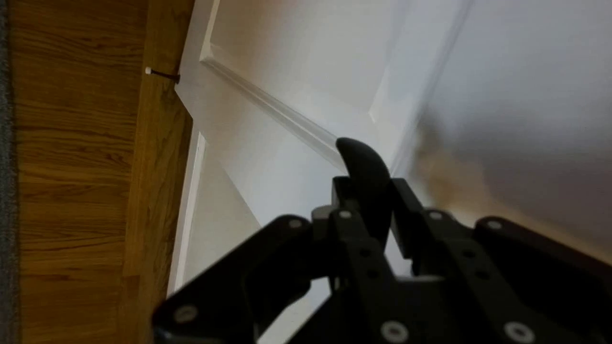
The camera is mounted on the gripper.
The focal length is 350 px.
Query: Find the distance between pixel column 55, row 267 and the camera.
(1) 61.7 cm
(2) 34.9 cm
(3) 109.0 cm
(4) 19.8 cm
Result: (3) 109.0 cm
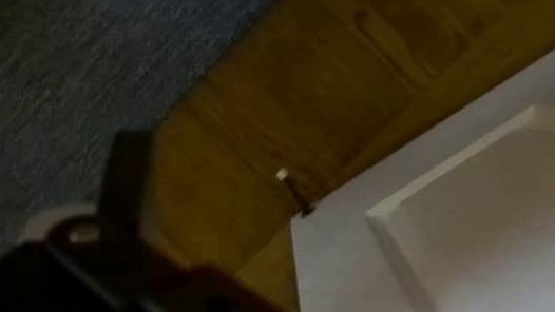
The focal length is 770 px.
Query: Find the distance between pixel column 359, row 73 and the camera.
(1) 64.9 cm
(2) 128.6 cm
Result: (2) 128.6 cm
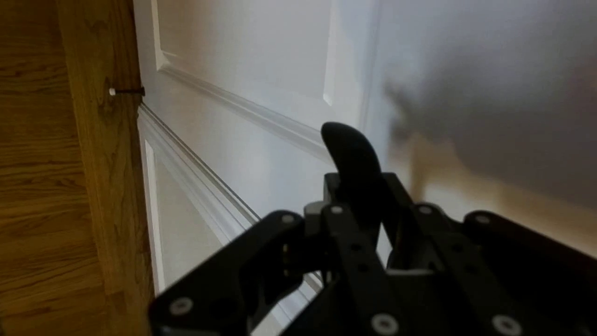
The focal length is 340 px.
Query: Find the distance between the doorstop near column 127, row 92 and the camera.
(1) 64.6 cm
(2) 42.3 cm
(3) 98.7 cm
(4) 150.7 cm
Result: (3) 98.7 cm
